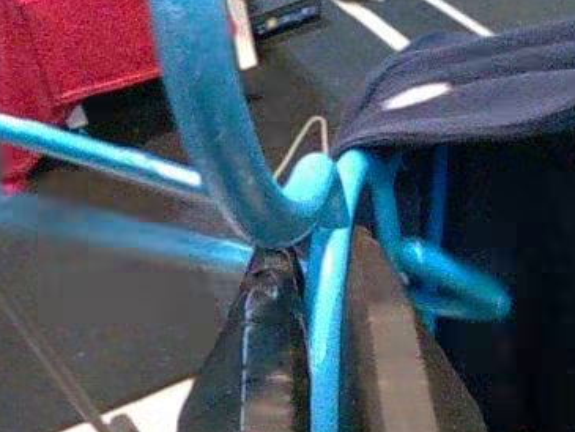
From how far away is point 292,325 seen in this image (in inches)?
2.92

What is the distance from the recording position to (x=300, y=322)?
76 millimetres

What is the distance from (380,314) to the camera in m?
0.078

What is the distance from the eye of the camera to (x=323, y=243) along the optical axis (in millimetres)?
86

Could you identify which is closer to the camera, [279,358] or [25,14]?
[279,358]

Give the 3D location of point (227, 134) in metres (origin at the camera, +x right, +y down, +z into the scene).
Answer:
(-0.006, -0.008, 0.061)

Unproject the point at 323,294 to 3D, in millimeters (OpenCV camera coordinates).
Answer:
(4, 10, 81)

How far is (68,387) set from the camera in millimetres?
705

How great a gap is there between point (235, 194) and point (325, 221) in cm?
2.3

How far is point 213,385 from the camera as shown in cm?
7.2

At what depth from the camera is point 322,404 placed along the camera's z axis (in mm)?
75

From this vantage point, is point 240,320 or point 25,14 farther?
point 25,14

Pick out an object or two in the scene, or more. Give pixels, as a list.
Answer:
- blue plastic hanger (192, 24)

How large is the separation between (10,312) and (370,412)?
1.984 feet

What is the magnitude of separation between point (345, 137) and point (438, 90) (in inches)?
0.72

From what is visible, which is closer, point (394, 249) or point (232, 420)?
point (232, 420)

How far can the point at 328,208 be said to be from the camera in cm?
8.2

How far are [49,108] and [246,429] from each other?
1251mm
